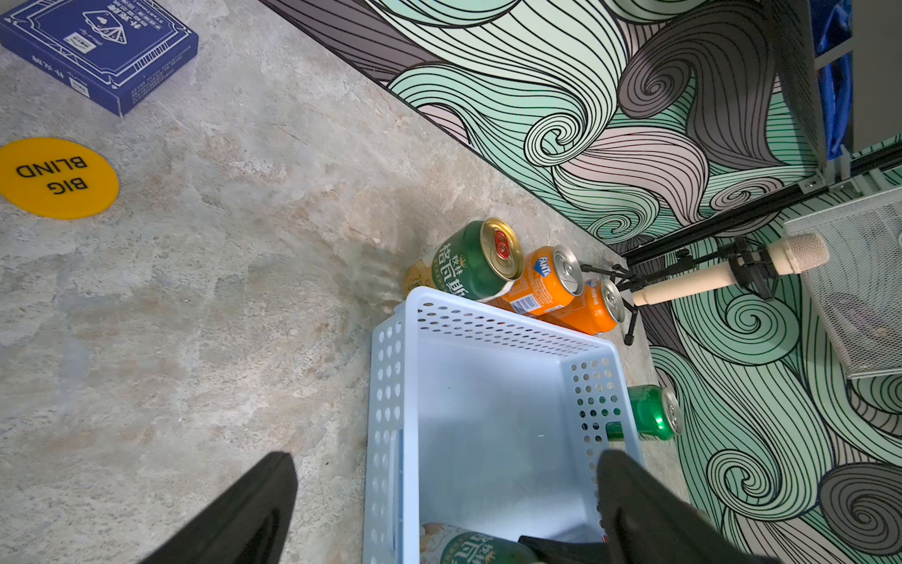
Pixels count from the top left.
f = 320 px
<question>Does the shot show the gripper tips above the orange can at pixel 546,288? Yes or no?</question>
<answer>no</answer>
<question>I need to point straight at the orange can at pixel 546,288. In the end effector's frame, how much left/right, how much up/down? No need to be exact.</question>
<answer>right 10 centimeters, down 6 centimeters</answer>
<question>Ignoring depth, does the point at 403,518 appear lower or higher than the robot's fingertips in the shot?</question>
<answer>lower</answer>
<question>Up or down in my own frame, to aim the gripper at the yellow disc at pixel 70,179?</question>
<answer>up</answer>
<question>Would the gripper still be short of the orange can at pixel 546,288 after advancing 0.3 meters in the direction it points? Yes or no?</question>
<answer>no</answer>
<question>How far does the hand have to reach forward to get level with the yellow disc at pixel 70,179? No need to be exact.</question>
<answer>about 14 centimeters</answer>
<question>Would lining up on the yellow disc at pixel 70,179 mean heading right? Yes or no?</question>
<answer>no</answer>
